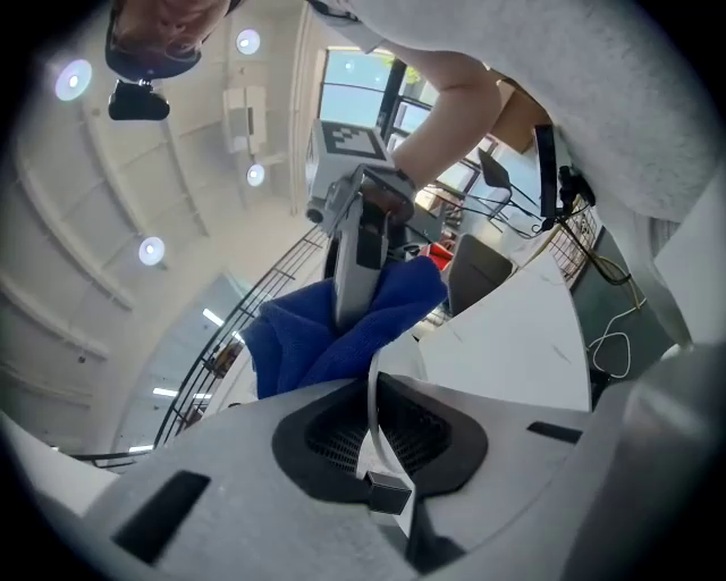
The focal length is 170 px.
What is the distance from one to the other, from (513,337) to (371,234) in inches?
16.10

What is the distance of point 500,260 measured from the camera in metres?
0.764

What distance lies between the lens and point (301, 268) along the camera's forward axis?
434.2 centimetres

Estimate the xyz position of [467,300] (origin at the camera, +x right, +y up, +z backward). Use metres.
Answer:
(0.446, -0.045, -0.715)

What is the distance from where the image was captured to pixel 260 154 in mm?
3622

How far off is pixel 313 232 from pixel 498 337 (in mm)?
5511

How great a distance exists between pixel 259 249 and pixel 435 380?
529.5 centimetres

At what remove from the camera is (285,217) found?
5202 mm

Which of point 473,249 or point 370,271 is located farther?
point 473,249

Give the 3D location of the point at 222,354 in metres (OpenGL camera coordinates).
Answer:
(-3.113, -1.371, -2.876)

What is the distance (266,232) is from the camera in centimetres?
468.5

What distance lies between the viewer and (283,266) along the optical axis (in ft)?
13.830

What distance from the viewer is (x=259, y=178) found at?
342.2cm

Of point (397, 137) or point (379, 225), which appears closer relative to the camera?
point (379, 225)

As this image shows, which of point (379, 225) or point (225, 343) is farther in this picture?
point (225, 343)

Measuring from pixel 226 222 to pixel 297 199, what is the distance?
2.418 metres

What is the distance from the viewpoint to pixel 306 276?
12.467 ft
